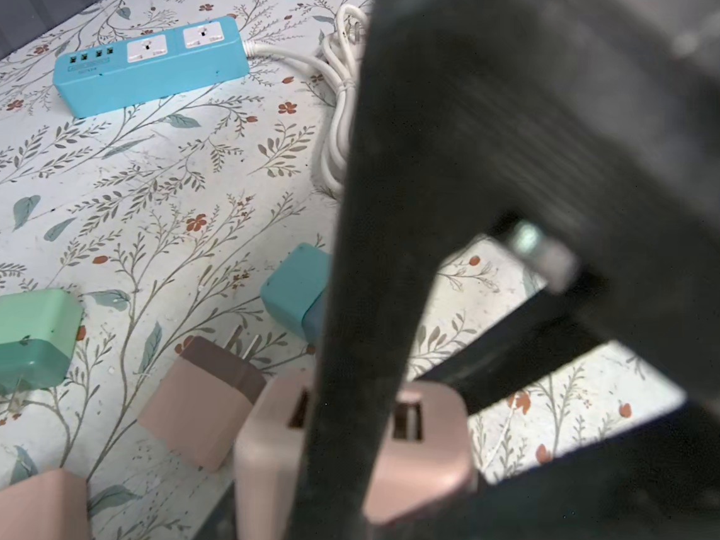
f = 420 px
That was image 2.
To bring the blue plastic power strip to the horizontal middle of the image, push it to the right.
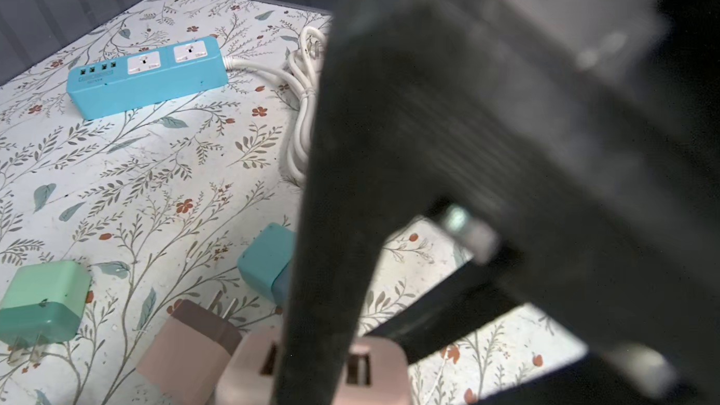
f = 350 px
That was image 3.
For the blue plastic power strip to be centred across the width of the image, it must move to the right.
